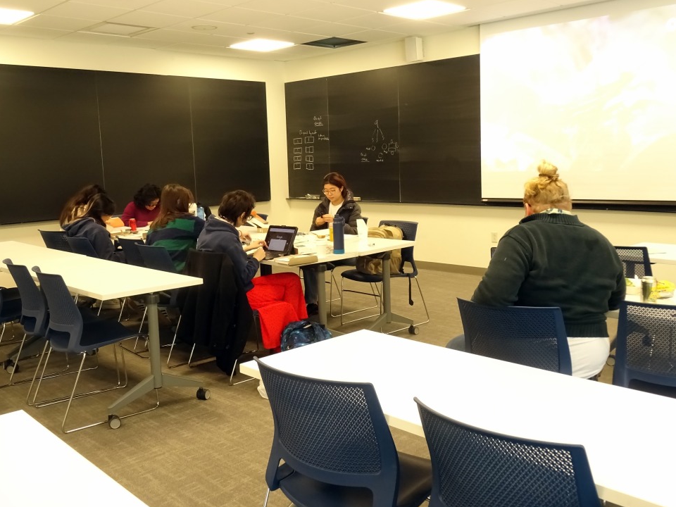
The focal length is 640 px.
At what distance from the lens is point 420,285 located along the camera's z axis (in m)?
7.22

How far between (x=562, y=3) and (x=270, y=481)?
5.70 m

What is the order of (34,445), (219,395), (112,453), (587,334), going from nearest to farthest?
(34,445) → (587,334) → (112,453) → (219,395)

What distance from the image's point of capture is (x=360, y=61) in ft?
27.7

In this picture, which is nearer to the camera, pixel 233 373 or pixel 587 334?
pixel 587 334

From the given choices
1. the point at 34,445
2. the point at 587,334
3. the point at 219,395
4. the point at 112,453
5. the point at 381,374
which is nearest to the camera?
the point at 34,445

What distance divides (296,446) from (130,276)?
2277 mm

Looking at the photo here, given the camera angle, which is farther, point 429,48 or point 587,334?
point 429,48

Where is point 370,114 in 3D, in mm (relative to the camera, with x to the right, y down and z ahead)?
(424, -1798, 8336)

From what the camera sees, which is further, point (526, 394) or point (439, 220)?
point (439, 220)

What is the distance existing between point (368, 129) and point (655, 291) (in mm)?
5759

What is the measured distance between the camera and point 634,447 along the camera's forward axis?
57.2 inches

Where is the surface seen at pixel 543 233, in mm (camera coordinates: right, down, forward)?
(824, -80, 2579)

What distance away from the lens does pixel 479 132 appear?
726 cm

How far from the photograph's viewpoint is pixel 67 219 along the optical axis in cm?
557

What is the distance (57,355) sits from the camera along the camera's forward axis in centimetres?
507

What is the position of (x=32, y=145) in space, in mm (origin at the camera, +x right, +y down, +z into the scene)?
(-3328, -1176, 7010)

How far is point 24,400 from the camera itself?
4054mm

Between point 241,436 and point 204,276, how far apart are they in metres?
1.14

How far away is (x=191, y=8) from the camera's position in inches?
232

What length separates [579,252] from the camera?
2573 millimetres

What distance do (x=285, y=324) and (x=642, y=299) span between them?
221 cm

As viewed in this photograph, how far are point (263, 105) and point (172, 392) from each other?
5.88 meters
